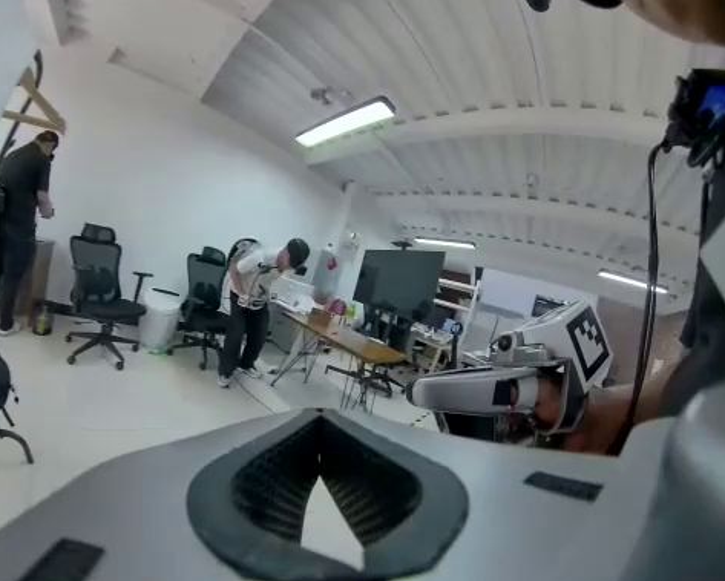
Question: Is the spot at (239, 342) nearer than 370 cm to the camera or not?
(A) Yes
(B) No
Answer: A

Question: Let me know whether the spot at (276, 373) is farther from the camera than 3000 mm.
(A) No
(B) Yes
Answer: A

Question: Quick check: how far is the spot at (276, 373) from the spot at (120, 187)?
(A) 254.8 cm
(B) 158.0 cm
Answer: A

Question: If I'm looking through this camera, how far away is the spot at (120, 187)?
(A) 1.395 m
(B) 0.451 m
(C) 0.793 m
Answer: A

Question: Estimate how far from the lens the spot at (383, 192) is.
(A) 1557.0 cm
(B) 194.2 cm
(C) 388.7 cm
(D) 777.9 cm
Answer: C

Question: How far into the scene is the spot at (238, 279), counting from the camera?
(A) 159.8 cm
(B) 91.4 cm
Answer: A

